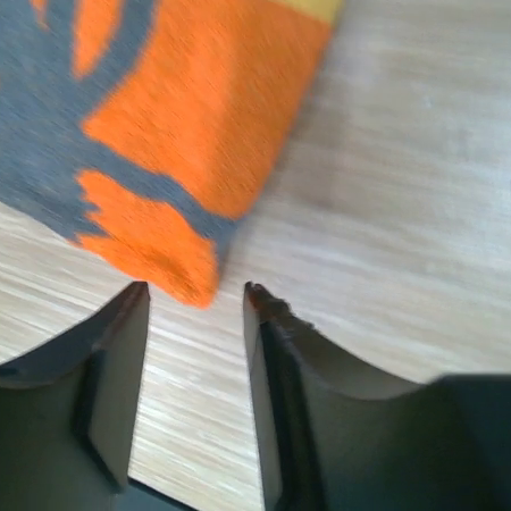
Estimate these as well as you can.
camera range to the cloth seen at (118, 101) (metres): 0.176
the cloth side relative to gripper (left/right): left
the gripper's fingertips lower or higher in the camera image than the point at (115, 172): lower
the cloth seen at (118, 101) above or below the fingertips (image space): above
